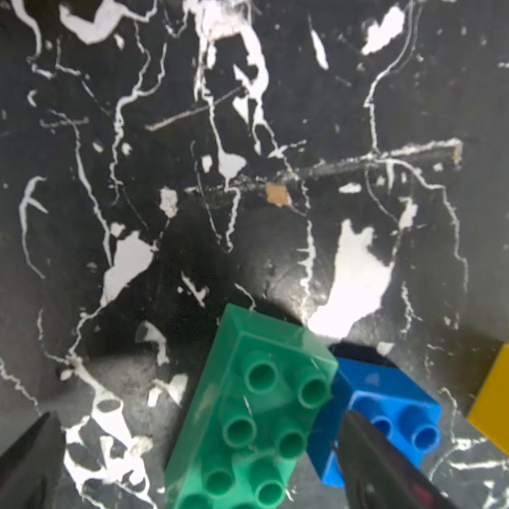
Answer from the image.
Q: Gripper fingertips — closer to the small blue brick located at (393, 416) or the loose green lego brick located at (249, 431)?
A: loose green lego brick
